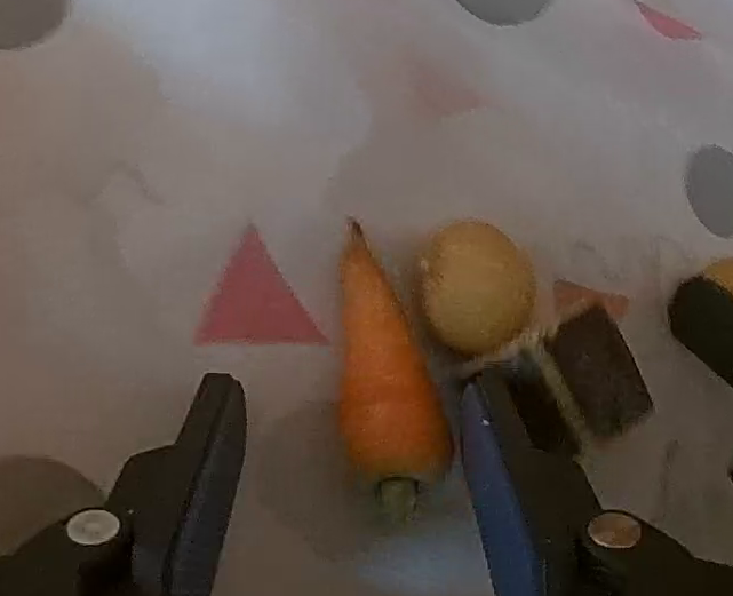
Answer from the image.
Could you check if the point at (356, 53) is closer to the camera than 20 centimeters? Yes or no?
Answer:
Yes
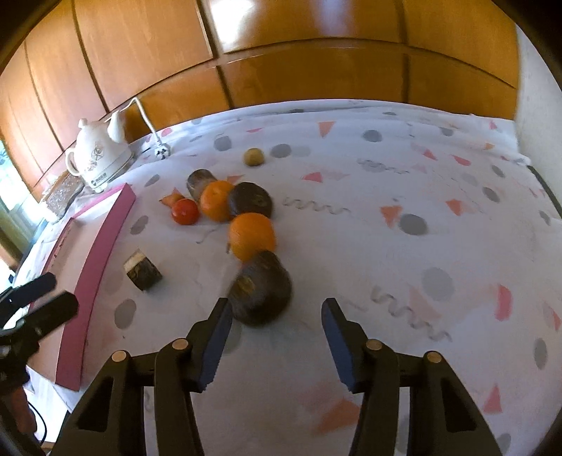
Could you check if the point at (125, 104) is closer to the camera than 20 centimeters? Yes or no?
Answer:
No
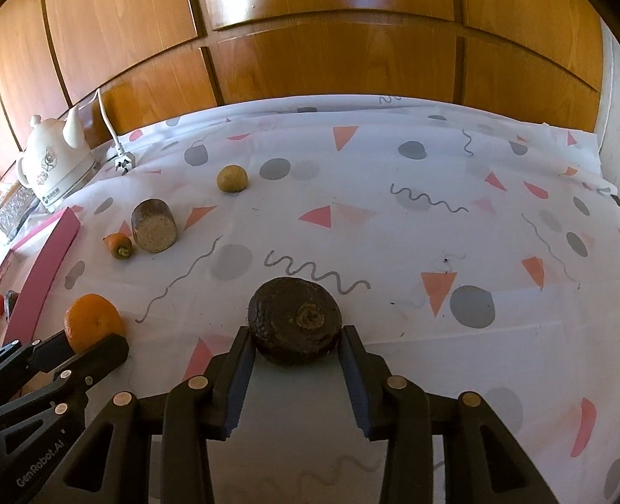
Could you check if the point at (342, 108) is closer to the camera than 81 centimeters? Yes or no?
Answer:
Yes
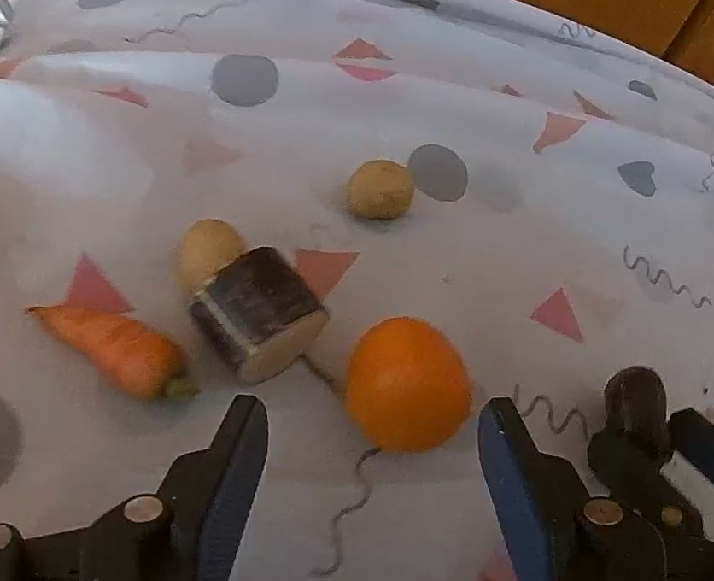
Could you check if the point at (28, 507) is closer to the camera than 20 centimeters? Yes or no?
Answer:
Yes
